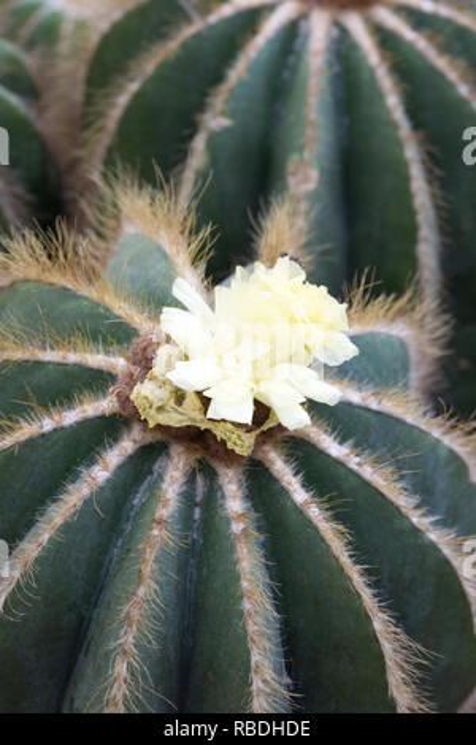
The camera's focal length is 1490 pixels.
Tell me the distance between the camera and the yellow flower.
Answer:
Measured from the camera, the yellow flower is 0.388 m away.
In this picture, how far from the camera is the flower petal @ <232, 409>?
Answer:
The range from the camera to the flower petal @ <232, 409> is 0.385 m.
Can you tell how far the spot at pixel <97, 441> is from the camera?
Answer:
The scene depth at the spot at pixel <97, 441> is 0.422 m.
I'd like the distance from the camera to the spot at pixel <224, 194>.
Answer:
The distance from the camera to the spot at pixel <224, 194> is 0.558 m.
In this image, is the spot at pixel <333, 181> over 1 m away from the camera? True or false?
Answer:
false
